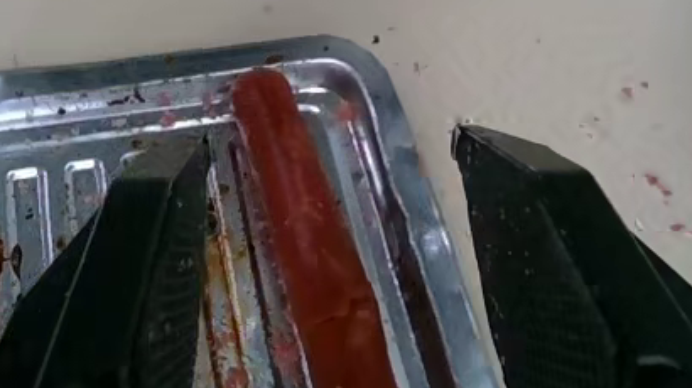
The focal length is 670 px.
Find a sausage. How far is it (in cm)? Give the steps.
Position in the image: (311, 264)
Endpoints: (285, 295), (364, 272)
Size in pixels = sqrt((364 - 285)^2 + (295 - 272)^2) = 82 px
Real size: about 1.7 cm
Distance = focal length * real size / size in pixels = 670 * 1.7 / 82 = 13.9 cm
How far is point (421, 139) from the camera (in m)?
0.174
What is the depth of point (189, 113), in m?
0.163
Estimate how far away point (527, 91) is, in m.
0.188
